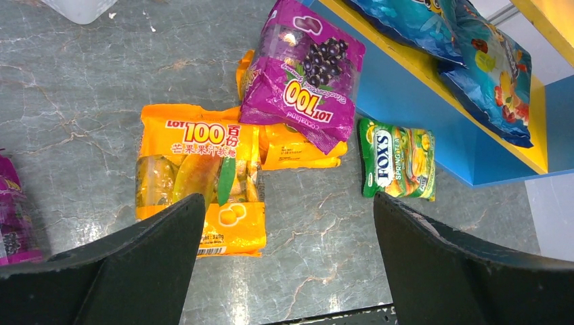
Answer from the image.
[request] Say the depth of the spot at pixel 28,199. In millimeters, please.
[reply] 288 millimeters.
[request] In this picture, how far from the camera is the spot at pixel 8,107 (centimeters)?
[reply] 29.7 centimeters.
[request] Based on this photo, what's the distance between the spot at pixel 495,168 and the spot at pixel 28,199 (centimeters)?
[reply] 73.3 centimeters.
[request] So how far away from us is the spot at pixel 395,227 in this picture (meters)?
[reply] 0.117 meters.
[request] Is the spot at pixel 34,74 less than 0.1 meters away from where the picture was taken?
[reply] No.
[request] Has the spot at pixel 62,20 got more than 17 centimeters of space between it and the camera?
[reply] Yes.
